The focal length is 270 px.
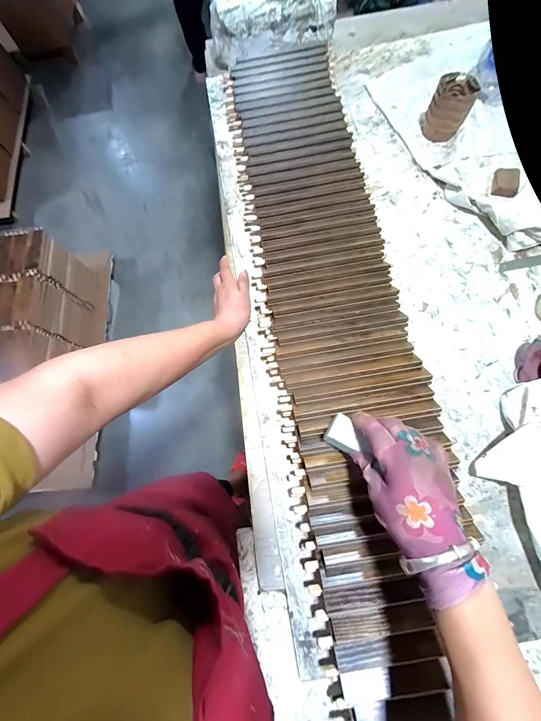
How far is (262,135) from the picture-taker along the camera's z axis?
480 millimetres

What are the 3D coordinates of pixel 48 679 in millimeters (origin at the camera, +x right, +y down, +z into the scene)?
(-105, 151, 127)

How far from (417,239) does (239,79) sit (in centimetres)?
46.0

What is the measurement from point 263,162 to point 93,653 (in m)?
0.60

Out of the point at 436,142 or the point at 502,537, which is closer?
the point at 502,537

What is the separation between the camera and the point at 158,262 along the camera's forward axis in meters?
1.63

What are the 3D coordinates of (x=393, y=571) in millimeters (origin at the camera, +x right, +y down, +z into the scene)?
(140, 240, 305)

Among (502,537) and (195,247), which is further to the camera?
(195,247)

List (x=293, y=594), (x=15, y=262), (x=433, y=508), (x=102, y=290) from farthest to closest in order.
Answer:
(x=102, y=290) → (x=15, y=262) → (x=293, y=594) → (x=433, y=508)

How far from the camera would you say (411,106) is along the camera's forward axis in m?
0.54

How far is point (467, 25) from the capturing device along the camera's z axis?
583 millimetres

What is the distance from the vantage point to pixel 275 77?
20.02 inches

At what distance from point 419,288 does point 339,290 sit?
15.6cm

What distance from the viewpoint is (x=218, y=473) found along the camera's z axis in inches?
45.88

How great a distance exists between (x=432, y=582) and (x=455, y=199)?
0.55 metres

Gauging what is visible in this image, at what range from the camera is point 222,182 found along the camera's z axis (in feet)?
1.70

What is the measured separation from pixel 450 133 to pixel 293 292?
43.8 centimetres

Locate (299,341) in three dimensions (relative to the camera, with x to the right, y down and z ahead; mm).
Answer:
(41, -27, 383)

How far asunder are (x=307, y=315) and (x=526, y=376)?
1.104 ft

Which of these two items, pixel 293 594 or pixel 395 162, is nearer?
pixel 293 594

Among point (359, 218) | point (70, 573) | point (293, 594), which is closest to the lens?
point (70, 573)

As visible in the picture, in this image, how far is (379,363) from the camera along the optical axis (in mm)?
368

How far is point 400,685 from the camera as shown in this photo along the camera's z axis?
0.29m
